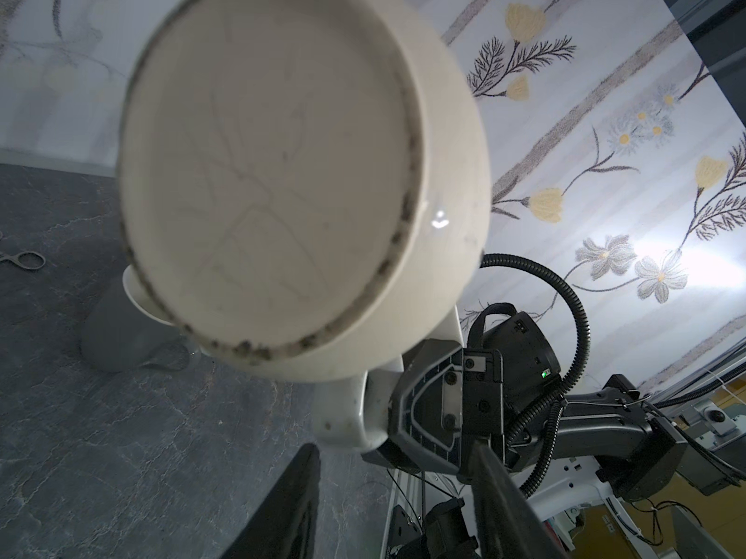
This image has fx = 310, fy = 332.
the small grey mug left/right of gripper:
left
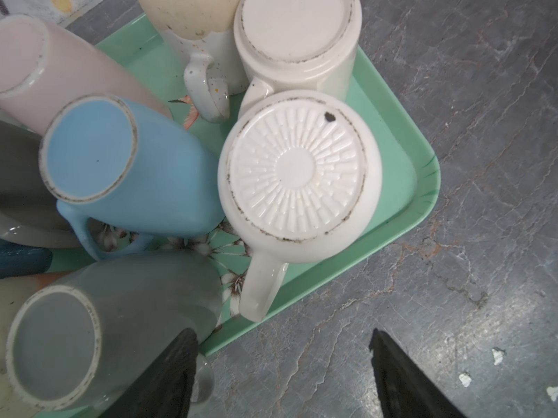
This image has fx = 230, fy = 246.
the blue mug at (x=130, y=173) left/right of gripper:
left
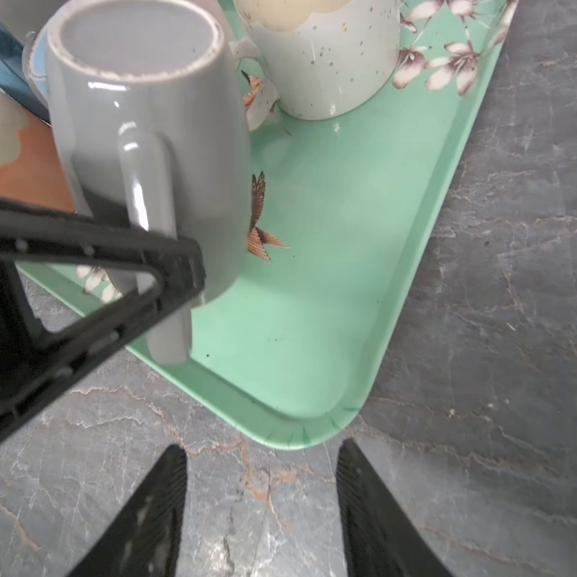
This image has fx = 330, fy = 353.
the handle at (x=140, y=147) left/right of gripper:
left
